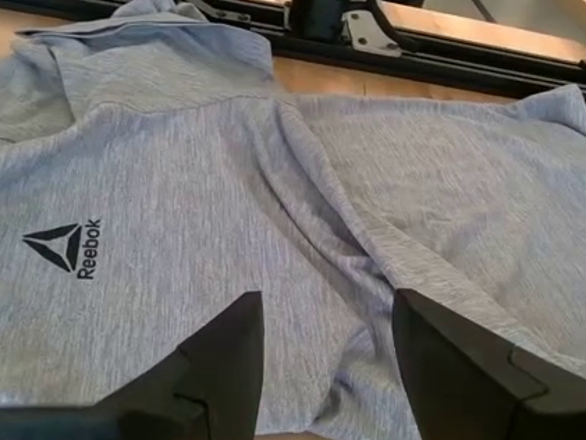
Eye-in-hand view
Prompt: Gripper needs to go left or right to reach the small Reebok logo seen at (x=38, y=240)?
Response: left

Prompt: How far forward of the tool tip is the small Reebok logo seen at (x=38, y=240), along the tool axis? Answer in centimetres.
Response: 12.6

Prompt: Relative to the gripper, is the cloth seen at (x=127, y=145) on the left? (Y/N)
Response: Y

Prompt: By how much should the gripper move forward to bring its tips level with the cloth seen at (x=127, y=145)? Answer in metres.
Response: 0.194

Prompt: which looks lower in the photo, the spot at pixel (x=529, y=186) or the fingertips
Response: the fingertips

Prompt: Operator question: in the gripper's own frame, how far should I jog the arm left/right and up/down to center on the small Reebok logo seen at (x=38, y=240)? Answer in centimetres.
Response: 13.9 to the left and 2.6 down

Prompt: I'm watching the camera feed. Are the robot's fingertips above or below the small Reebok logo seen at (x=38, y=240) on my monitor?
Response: below

